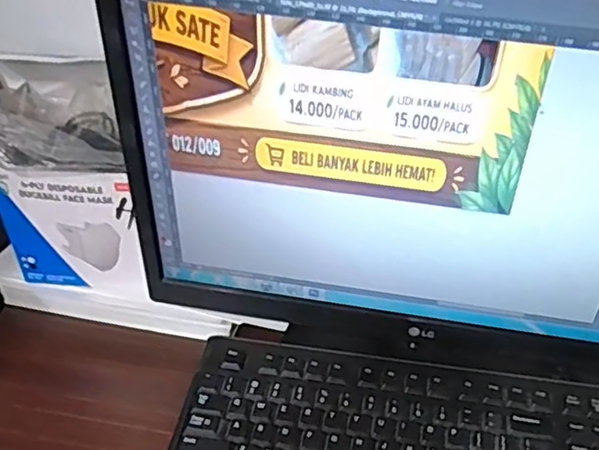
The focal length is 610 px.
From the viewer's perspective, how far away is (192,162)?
43.1cm

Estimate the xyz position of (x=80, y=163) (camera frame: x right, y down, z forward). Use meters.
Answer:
(-0.162, -0.042, 0.480)

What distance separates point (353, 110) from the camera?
38.4 centimetres

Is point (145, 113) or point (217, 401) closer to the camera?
point (145, 113)

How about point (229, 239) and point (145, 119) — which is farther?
point (229, 239)

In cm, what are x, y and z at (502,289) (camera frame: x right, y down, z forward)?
(14.8, 4.9, 43.0)

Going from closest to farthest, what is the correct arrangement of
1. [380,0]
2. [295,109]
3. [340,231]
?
[380,0]
[295,109]
[340,231]

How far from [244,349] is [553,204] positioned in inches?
10.71

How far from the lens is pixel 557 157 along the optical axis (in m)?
0.401

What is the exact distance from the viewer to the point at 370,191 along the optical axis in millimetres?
414

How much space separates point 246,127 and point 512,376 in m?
0.297

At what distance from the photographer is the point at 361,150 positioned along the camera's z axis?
1.303 ft

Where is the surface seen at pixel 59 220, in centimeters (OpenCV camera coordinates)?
(-19.5, 0.0, 51.9)

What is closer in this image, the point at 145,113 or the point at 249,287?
the point at 145,113

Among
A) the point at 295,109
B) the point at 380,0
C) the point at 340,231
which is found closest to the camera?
the point at 380,0

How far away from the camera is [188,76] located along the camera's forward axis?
0.400m

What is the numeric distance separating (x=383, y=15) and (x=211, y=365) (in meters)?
0.307

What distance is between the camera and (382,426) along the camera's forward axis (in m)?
0.455

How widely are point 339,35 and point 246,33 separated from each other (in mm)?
55

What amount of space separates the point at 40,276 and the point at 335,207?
0.297m

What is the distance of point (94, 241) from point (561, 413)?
0.411 meters

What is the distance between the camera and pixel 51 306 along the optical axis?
601mm

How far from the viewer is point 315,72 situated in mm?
378
